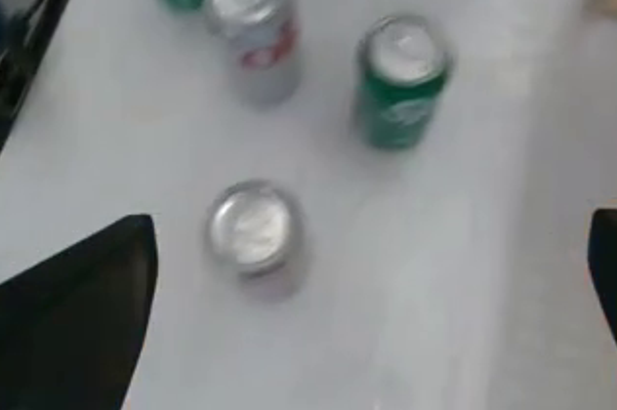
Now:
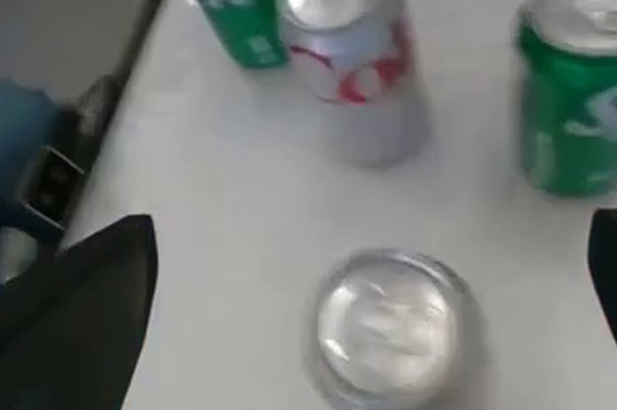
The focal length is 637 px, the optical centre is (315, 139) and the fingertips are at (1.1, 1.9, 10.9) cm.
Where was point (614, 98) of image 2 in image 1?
[408, 105]
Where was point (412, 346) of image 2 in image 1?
[263, 240]
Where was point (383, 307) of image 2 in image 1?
[249, 218]
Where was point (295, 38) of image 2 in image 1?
[216, 24]
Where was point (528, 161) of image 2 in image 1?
[356, 124]
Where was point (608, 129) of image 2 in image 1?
[404, 119]
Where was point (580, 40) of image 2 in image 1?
[393, 68]
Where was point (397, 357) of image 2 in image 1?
[253, 245]
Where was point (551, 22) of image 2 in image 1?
[378, 53]
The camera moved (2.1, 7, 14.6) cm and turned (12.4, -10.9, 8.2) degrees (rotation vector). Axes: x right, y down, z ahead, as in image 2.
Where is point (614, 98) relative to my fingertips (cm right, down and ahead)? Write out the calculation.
In image 1: (408, 105)
Lens distortion: small
Corrected for the turn = (408, 105) rotated by (-12.4, 10.9, -8.2) degrees = (542, 223)
Parallax in y = 223 - 98 = 125 px
Pixels from centre = 223 - 139 = 84 px
Depth = (focal length · move down - pixels from centre · move ahead) / parallax = (637 · 7 - 84 · 14.6) / 125 = (4459 - 1226.4) / 125 = 3232.6 / 125 = 25.9 cm
Right of the camera = (x - centre x) · depth / focal length = (614 - 315) · 25.9 / 637 = 12.2 cm
Down from the camera = (y - centre y) · depth / focal length = (98 - 139) · 25.9 / 637 = -1.7 cm
From the fingertips = (right, down, depth) - fingertips = (12.2, -1.7, 25.9) - (1.1, 1.9, 10.9) = (11.1, -3.6, 15.0) cm
Between the fingers? no
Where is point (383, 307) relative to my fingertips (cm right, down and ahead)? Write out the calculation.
In image 1: (249, 218)
Lens distortion: small
Corrected for the turn = (249, 218) rotated by (-12.4, 10.9, -8.2) degrees = (393, 364)
Parallax in y = 364 - 307 = 57 px
Pixels from centre = 364 - 139 = 225 px
Depth = (focal length · move down - pixels from centre · move ahead) / parallax = (637 · 7 - 225 · 14.6) / 57 = (4459 - 3285) / 57 = 1174 / 57 = 20.6 cm
Right of the camera = (x - centre x) · depth / focal length = (383 - 315) · 20.6 / 637 = 2.2 cm
Down from the camera = (y - centre y) · depth / focal length = (307 - 139) · 20.6 / 637 = 5.4 cm
From the fingertips = (right, down, depth) - fingertips = (2.2, 5.4, 20.6) - (1.1, 1.9, 10.9) = (1.1, 3.5, 9.7) cm
Between the fingers? no
